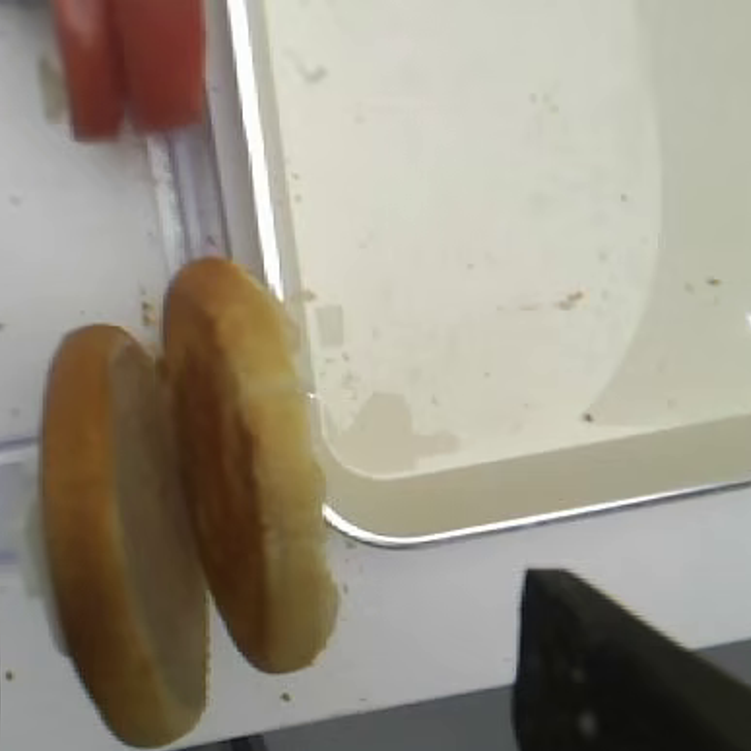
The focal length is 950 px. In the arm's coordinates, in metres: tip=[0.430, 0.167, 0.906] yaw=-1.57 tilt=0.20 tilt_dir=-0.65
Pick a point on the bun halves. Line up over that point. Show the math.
Bun halves: at (171, 493)
Going straight down, the gripper lands at: (213, 500)
Error right in the image ~ -0.007 m
Error up in the image ~ -0.004 m
Image right, in the arm's axes = (cos(yaw), sin(yaw)) = (cos(-1.57), sin(-1.57)) = (0.001, -1.000)
Image up, in the arm's axes = (-sin(yaw), cos(yaw)) = (1.000, 0.001)
Move = error right * image right + error up * image up = -0.007 * (0.001, -1.000) + (-0.004) * (1.000, 0.001) = (-0.004, 0.007) m
New position = tip + move = (0.430, 0.167) + (-0.004, 0.007) = (0.426, 0.174) m
Length of the move = sqrt((-0.004)**2 + 0.007**2) = 0.008 m
Lined up before the move (within 0.02 m)? 0.008 < 0.02, so yes
